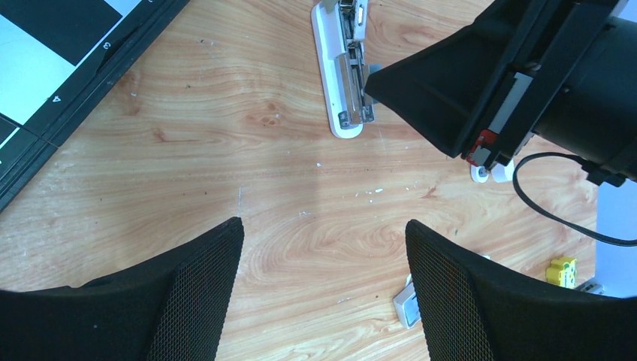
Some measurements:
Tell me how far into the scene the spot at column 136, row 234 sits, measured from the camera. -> 7.6 in
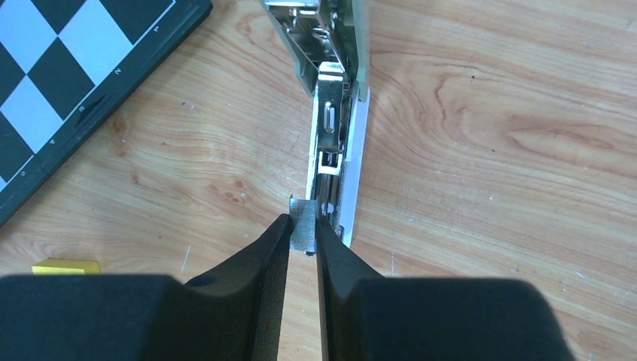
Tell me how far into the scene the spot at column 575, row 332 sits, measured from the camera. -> 7.2 in
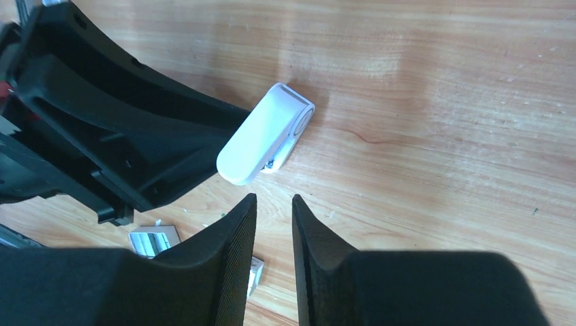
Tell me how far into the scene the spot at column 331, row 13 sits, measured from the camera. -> 6.8 in
